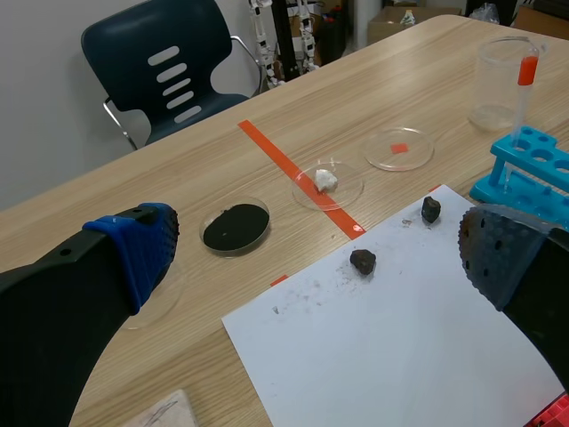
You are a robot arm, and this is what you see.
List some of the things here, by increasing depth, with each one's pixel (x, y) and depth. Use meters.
test tube: [529, 63], 0.285 m
red plastic object: [527, 71], 0.289 m
blue test tube rack: [543, 166], 0.310 m
white paper sheet: [389, 328], 0.312 m
dark rock: [364, 261], 0.348 m
dark rock: [431, 208], 0.374 m
clear petri dish: [167, 294], 0.382 m
clear plastic beaker: [498, 66], 0.421 m
petri dish with black powder: [238, 228], 0.429 m
white rock: [325, 181], 0.443 m
clear petri dish: [349, 188], 0.445 m
clear petri dish: [396, 149], 0.480 m
red plastic object: [396, 149], 0.480 m
cardboard box: [530, 20], 0.822 m
dark blue chair: [158, 59], 1.132 m
cardboard box: [294, 30], 1.814 m

